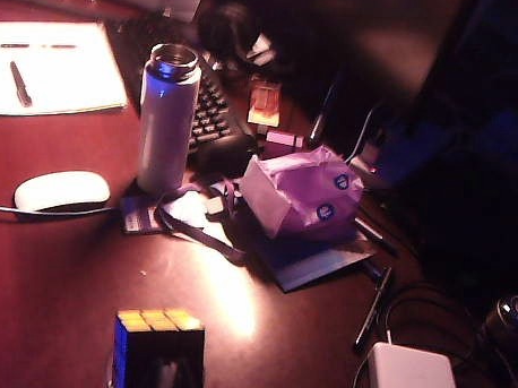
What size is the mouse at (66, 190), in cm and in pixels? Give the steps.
Actual span ~ 11.5 cm
Opposite edges: (15, 193), (108, 189)
Span in the image = sqrt((108 - 15)**2 + (193 - 189)**2) = 93 px
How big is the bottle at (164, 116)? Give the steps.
Actual span ~ 20.3 cm
Opposite edges: (151, 194), (177, 44)
Span in the image = sqrt((177 - 151)**2 + (194 - 44)**2) = 152 px
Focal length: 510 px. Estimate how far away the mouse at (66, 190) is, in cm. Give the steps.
Distance = focal length * actual span / span in the image = 510 * 11.5 / 93 = 63.1 cm
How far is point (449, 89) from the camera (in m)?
1.047
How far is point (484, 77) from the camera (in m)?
1.081
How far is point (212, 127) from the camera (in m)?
0.789
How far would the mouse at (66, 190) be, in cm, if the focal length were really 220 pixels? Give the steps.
Distance = focal length * actual span / span in the image = 220 * 11.5 / 93 = 27.2 cm
